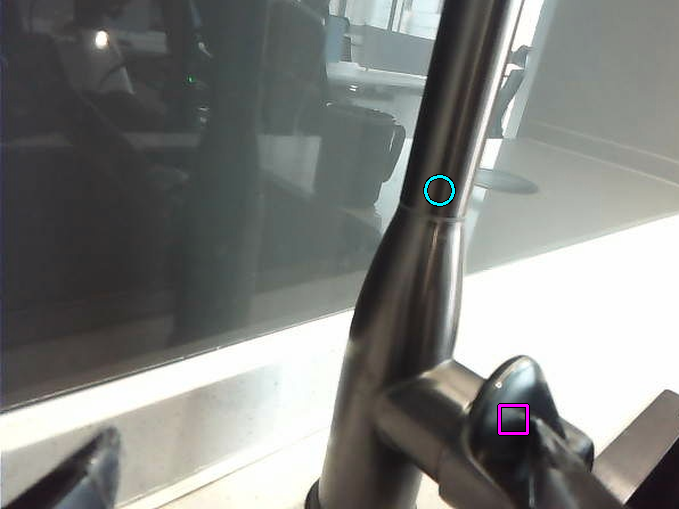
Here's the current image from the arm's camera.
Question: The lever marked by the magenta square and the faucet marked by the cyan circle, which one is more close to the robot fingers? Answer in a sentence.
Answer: The lever sits closer.

